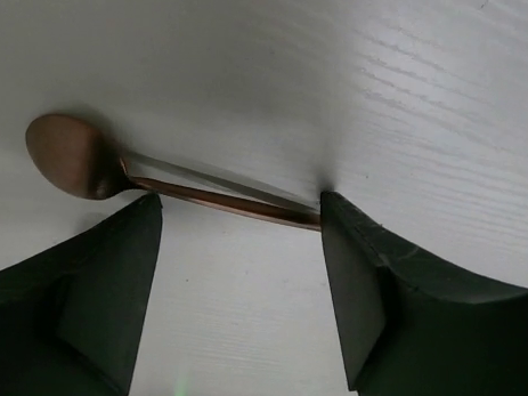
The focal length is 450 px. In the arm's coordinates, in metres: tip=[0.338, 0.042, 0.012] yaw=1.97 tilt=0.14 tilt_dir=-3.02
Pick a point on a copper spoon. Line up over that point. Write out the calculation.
Copper spoon: pixel (71, 156)
Spot straight below the gripper: (237, 201)
Gap right in the picture ≈ -0.045 m
Gap up in the picture ≈ 0.029 m
Picture right, in the arm's axes = (cos(yaw), sin(yaw)) = (cos(1.97), sin(1.97)) = (-0.389, 0.921)
Picture up, in the arm's axes = (-sin(yaw), cos(yaw)) = (-0.921, -0.389)
Move = gap right · picture right + gap up · picture up = -0.045 · (-0.389, 0.921) + 0.029 · (-0.921, -0.389) = (-0.009, -0.053) m
Goal = tip + move = (0.338, 0.042) + (-0.009, -0.053) = (0.329, -0.011) m
Length of the move = √((-0.009)² + (-0.053)²) = 0.054 m
Lined up before the move (within 0.02 m)? 0.054 ≥ 0.02, so no
